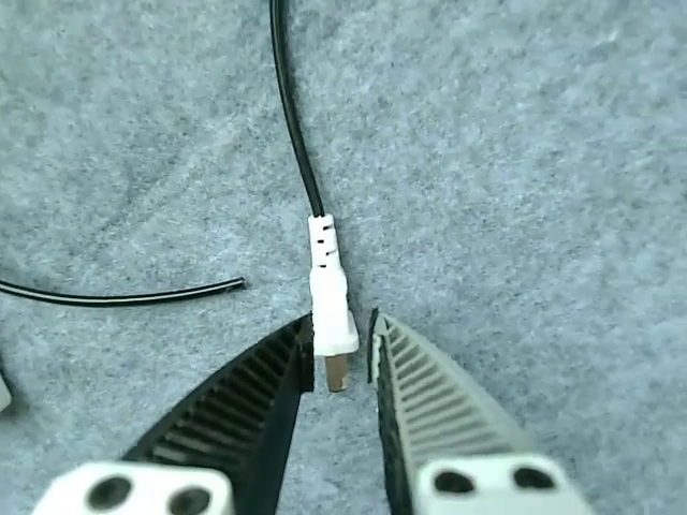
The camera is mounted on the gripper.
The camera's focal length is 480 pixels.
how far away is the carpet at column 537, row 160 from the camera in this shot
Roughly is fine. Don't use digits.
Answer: Fourteen centimetres.
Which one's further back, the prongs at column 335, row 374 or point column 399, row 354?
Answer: The prongs at column 335, row 374.
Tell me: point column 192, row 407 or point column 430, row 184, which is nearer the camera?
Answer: Point column 192, row 407.
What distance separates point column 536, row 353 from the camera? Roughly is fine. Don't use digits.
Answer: Sixteen centimetres.
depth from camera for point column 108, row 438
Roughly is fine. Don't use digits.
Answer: Eighteen centimetres.
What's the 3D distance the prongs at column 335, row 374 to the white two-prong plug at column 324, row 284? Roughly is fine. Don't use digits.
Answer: Three centimetres.
